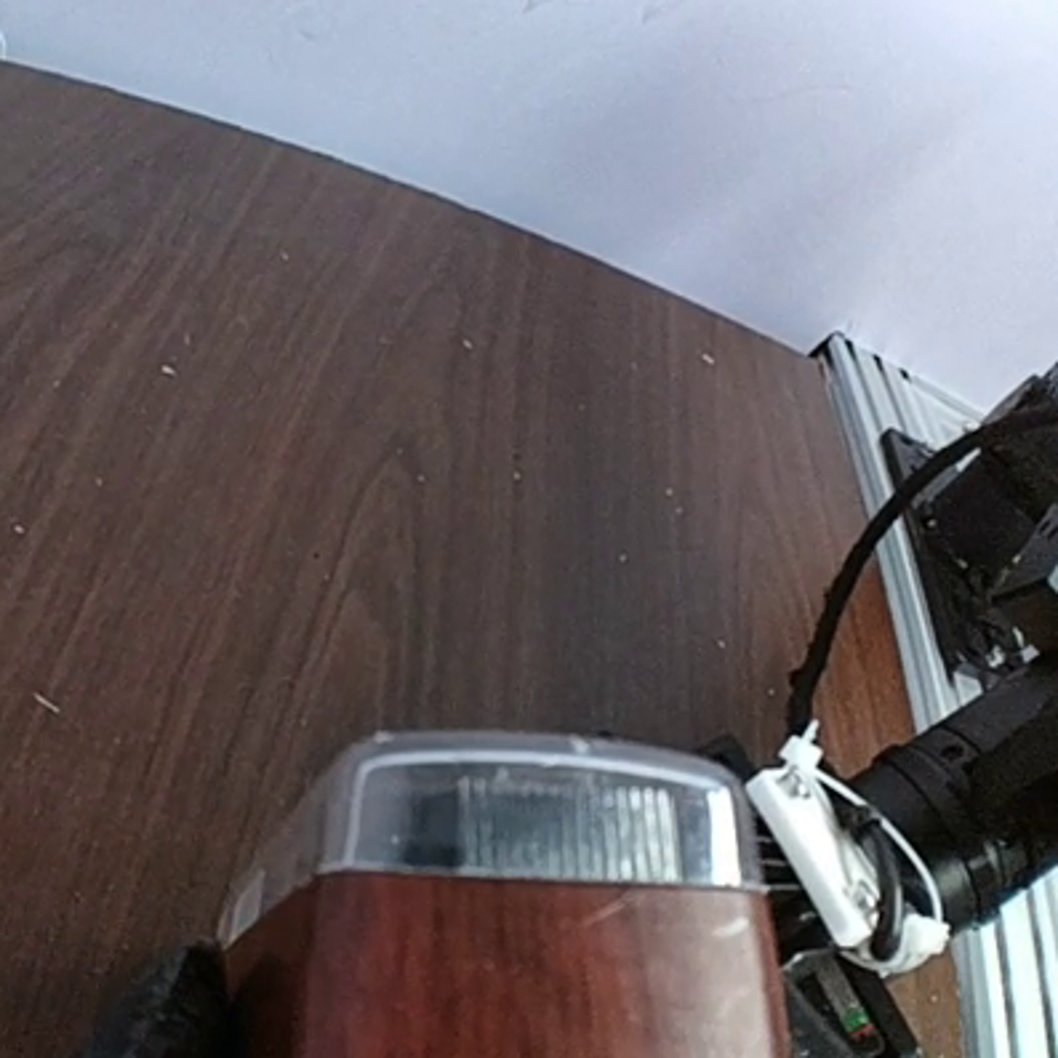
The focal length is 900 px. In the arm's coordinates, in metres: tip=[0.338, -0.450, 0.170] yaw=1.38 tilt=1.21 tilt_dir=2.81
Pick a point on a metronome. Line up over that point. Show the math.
Metronome: at (494, 992)
Spot straight below the gripper: (460, 994)
Gap right in the picture ≈ -0.011 m, ignoring height (the point only appears right of the landing spot because of the viewpoint)
Gap up in the picture ≈ -0.009 m
Picture right, in the arm's axes = (cos(yaw), sin(yaw)) = (cos(1.38), sin(1.38)) = (0.190, 0.982)
Picture up, in the arm's axes = (-sin(yaw), cos(yaw)) = (-0.982, 0.190)
Move = gap right × picture right + gap up × picture up = -0.011 × (0.190, 0.982) + (-0.009) × (-0.982, 0.190) = (0.007, -0.013) m
Target = tip + move = (0.338, -0.450) + (0.007, -0.013) = (0.345, -0.463) m
Length of the move = √(0.007² + (-0.013)²) = 0.015 m
Lined up before the move (within 0.02 m)? 0.015 < 0.02, so yes
